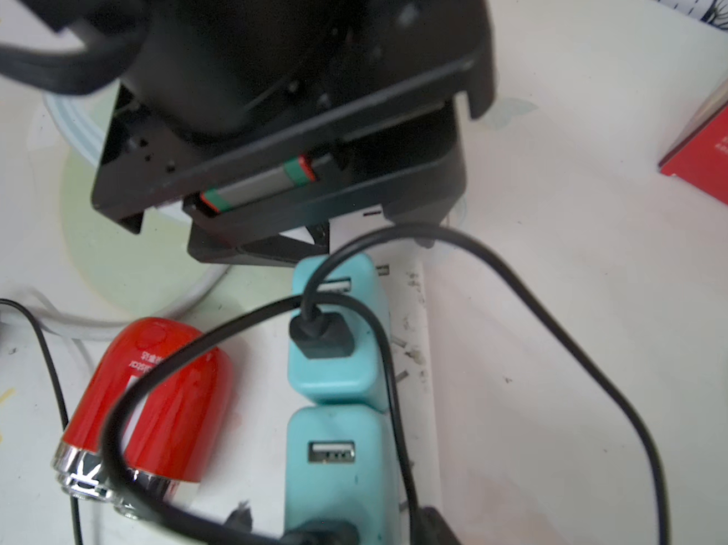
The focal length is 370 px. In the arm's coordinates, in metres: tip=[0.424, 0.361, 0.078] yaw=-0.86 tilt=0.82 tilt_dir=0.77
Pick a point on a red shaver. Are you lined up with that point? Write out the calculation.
Red shaver: pixel (174, 424)
Spot straight below the gripper: (335, 524)
Offset right in the picture ~ -0.065 m
Offset up in the picture ~ 0.026 m
Picture right, in the arm's axes = (cos(yaw), sin(yaw)) = (cos(-0.86), sin(-0.86)) = (0.652, -0.758)
Picture up, in the arm's axes = (-sin(yaw), cos(yaw)) = (0.758, 0.652)
Move = offset right * picture right + offset up * picture up = -0.065 * (0.652, -0.758) + 0.026 * (0.758, 0.652) = (-0.023, 0.066) m
Goal = tip + move = (0.424, 0.361) + (-0.023, 0.066) = (0.401, 0.427) m
Distance to move = sqrt((-0.023)**2 + 0.066**2) = 0.070 m
Lined up (within 0.02 m)? 0.070 >= 0.02, so no
